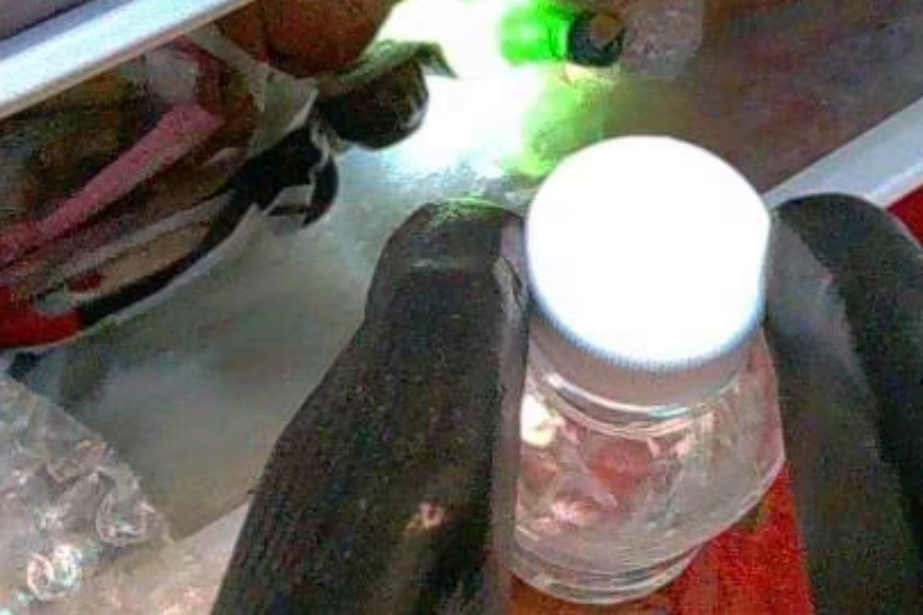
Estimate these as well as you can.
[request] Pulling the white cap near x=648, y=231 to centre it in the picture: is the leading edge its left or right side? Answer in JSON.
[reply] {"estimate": "left"}
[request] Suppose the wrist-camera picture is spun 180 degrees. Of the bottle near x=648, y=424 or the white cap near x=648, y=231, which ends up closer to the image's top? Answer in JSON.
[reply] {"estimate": "the bottle"}
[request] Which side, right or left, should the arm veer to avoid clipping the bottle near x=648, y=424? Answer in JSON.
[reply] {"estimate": "left"}
